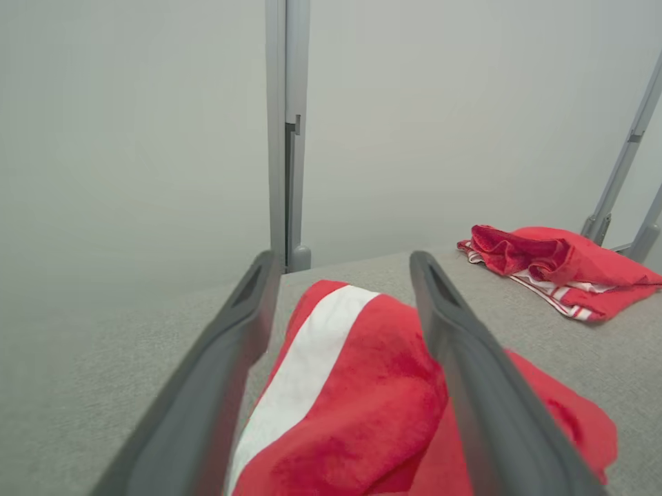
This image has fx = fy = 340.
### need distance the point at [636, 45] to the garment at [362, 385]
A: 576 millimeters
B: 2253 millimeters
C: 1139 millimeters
C

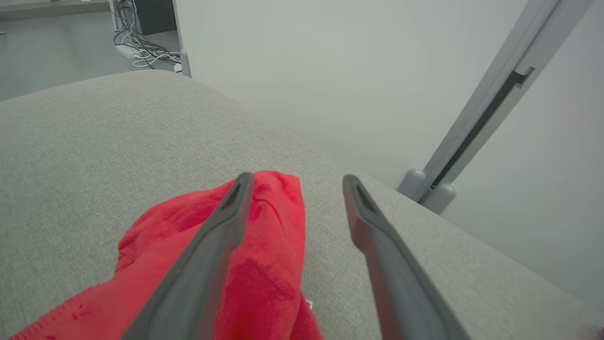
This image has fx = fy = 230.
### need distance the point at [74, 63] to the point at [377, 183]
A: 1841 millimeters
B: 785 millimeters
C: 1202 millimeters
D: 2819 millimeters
A

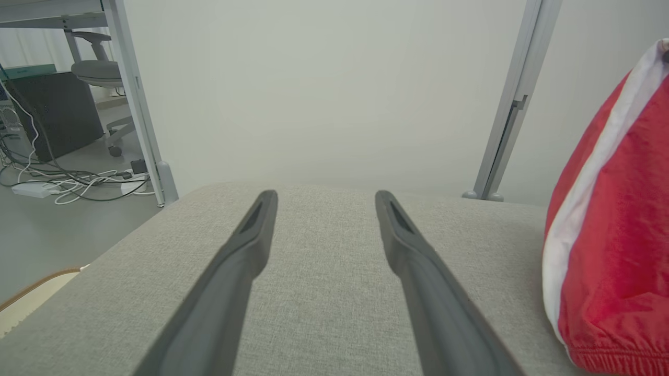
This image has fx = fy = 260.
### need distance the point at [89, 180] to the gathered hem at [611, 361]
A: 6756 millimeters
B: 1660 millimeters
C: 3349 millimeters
B

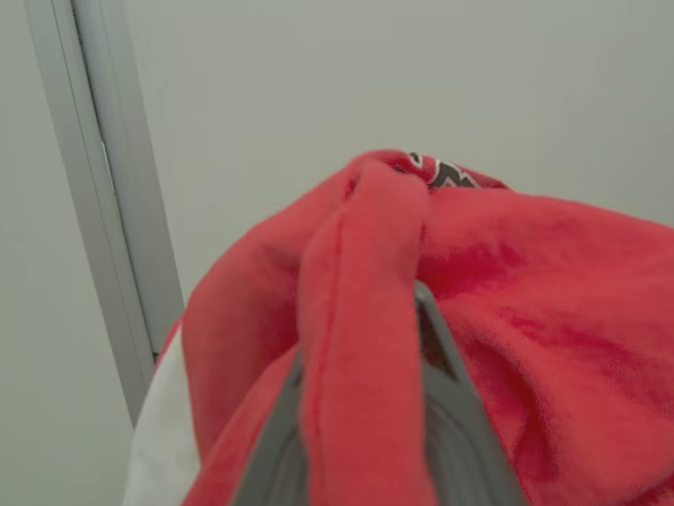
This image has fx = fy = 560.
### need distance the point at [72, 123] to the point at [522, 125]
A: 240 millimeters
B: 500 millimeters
B

